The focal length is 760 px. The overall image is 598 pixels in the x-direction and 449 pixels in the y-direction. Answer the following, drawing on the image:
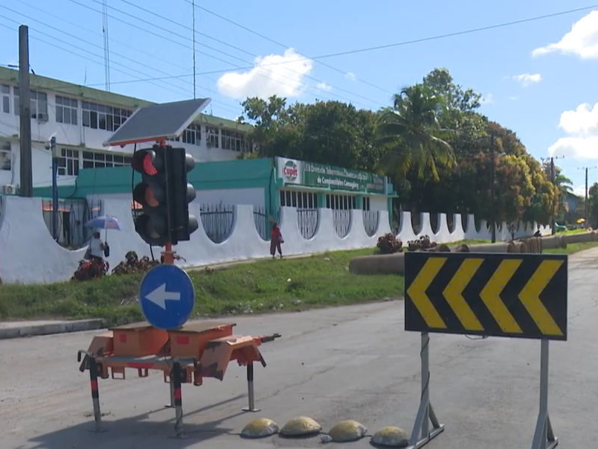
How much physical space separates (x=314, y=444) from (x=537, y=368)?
165 inches

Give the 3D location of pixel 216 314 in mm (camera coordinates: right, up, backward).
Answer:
(-1871, -2030, -17026)

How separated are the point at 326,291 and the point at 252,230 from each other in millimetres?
9166

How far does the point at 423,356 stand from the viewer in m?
6.52

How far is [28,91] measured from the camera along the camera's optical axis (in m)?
21.5

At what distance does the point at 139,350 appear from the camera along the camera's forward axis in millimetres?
7196

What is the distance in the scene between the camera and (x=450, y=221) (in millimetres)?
53913

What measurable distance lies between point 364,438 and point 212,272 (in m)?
15.0

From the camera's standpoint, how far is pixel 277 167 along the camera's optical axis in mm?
34893

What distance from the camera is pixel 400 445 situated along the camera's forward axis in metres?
6.21

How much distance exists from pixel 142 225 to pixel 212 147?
177ft

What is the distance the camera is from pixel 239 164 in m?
35.6

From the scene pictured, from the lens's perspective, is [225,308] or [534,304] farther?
[225,308]

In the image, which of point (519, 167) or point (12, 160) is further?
point (519, 167)

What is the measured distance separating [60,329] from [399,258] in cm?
1255

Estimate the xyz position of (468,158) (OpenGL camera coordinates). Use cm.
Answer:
(1293, 500, -5833)

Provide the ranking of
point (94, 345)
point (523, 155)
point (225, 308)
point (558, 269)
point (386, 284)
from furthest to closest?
point (523, 155) > point (386, 284) > point (225, 308) > point (94, 345) > point (558, 269)

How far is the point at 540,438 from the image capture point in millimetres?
5719

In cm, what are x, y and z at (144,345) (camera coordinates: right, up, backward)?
(-149, -116, -725)

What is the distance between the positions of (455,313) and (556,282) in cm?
86

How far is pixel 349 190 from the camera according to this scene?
143 feet

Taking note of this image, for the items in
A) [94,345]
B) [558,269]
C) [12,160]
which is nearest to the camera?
[558,269]
